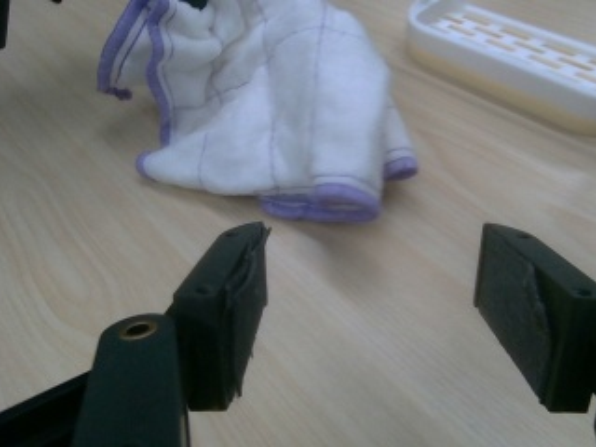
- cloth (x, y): (278,103)
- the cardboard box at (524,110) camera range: no cardboard box in this image
